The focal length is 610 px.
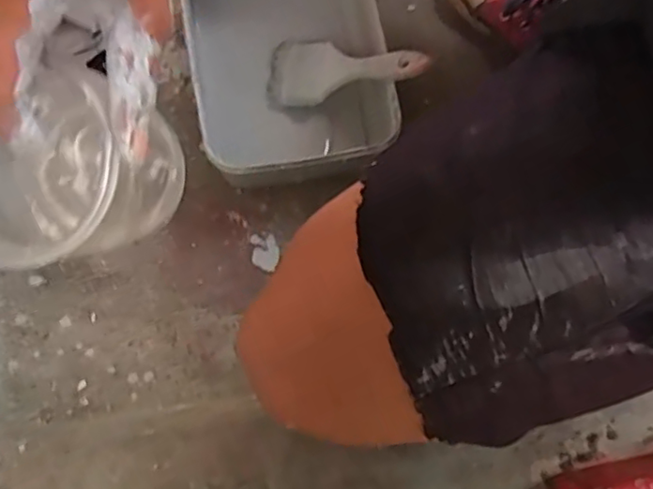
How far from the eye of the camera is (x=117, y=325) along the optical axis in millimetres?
616

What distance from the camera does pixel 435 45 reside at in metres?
0.698

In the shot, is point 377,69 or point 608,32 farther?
point 377,69

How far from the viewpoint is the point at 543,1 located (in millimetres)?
635

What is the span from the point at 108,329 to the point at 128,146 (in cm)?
39.6

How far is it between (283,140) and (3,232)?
17.35 inches

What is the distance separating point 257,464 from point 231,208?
0.267m

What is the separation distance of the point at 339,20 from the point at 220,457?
48.6cm

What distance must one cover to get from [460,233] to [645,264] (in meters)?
0.098

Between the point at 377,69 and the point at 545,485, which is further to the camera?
the point at 377,69

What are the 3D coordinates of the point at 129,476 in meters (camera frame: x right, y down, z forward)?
(-0.157, 0.186, 0.490)

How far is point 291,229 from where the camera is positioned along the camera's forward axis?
2.120 feet

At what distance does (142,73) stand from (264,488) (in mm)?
352

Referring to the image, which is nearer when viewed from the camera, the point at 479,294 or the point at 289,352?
the point at 479,294

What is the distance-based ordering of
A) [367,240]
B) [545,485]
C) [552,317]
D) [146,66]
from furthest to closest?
[545,485] > [367,240] > [552,317] > [146,66]

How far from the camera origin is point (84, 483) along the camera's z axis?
1.596 ft

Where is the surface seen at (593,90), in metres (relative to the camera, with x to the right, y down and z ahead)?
(0.153, -0.089, 0.351)

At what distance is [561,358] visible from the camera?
13.51 inches

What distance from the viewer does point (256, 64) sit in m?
0.703

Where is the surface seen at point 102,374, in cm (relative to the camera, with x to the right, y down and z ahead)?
(-22.2, 12.9, 60.7)

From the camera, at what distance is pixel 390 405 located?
1.261 ft

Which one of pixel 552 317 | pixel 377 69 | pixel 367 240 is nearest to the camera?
pixel 552 317

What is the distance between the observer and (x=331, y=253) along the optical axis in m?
0.392
